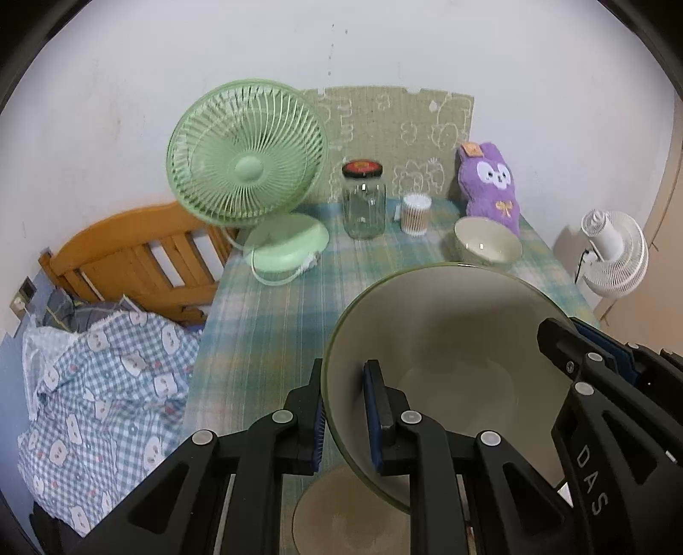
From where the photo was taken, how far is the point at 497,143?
0.455 metres

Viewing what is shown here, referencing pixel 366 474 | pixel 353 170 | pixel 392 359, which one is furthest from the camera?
pixel 353 170

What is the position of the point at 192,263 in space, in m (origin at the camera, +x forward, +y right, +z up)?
(0.633, -0.417, 0.096)

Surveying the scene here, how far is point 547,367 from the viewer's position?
104 mm

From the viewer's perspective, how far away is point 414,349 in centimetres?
14.1

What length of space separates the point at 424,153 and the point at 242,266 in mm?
448

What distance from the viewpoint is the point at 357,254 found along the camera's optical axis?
46.9 centimetres

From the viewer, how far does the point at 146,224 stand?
1.688 feet

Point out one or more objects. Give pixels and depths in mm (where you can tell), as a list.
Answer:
- smaller cream bowl (488, 241): 414 mm
- round cream dish (342, 517)

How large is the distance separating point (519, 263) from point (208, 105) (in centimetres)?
56.7

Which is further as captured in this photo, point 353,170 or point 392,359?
point 353,170

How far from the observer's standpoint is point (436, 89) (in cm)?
37.7

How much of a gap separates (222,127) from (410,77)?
37.6 cm

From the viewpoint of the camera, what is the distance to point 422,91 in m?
0.384

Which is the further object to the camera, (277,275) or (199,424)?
(277,275)

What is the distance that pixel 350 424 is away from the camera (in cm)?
9.0

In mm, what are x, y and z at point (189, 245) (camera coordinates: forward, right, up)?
(589, -404, 136)

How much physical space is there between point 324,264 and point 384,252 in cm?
11.1
